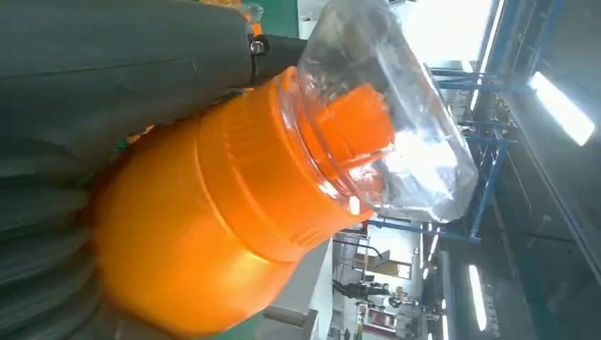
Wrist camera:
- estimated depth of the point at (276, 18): 28.1 in
